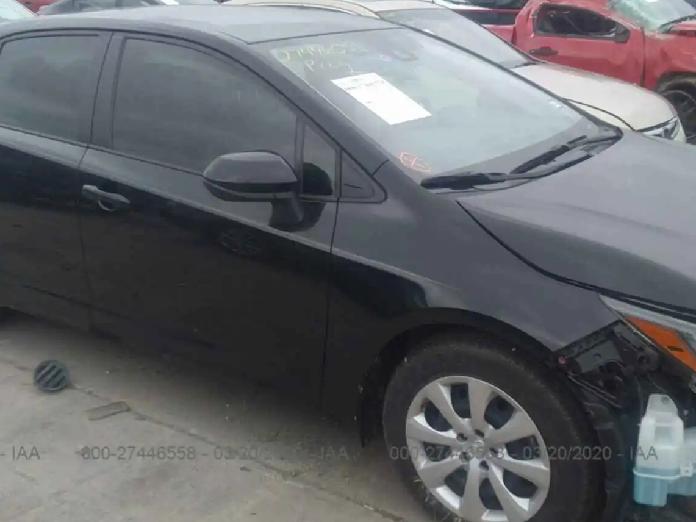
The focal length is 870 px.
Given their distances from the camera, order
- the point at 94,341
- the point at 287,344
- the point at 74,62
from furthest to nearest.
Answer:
1. the point at 94,341
2. the point at 74,62
3. the point at 287,344

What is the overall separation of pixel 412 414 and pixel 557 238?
78 centimetres

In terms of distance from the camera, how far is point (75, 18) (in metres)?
3.89

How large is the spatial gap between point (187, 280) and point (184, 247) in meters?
0.13

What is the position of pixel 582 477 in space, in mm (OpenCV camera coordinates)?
(706, 651, 2626)

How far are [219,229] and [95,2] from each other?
12355mm

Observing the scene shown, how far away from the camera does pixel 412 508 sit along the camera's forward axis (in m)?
3.19

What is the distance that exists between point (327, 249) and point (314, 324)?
30 centimetres

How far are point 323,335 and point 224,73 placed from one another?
1.06m

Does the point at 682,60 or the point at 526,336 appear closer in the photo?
the point at 526,336

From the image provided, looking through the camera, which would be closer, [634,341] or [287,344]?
[634,341]

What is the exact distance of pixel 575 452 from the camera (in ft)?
8.56

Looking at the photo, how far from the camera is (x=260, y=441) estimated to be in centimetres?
365

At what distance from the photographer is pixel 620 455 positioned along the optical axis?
8.37 ft

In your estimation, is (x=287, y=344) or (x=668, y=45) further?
(x=668, y=45)

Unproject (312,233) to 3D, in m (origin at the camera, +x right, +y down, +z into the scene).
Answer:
(-0.12, -0.09, 3.00)

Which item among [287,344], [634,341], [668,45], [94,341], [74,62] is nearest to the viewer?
[634,341]

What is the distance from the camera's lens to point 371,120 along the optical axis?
310cm

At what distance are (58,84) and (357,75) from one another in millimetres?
1369

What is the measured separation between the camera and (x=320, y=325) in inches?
121

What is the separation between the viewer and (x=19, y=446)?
3668 millimetres

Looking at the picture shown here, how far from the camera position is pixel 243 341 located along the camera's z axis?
130 inches

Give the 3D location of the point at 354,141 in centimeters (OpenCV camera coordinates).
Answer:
(2, -41, 298)
